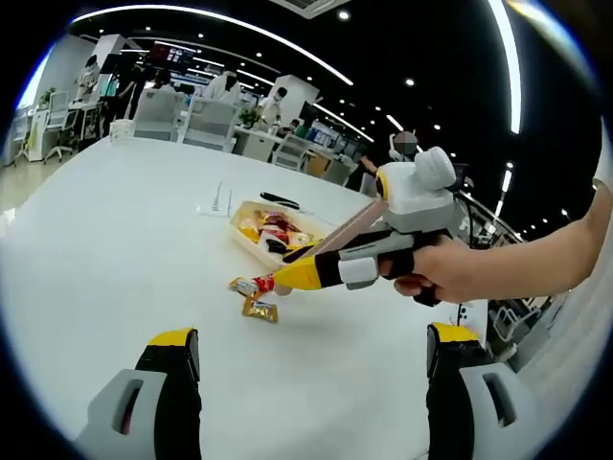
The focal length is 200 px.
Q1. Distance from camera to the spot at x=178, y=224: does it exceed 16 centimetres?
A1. Yes.

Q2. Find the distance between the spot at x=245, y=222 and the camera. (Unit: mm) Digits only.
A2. 358

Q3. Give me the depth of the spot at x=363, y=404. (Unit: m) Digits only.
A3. 0.164

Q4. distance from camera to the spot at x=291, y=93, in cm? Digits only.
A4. 448.8

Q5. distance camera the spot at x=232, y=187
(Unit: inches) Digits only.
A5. 20.6

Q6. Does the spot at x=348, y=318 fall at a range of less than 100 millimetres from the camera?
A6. No.

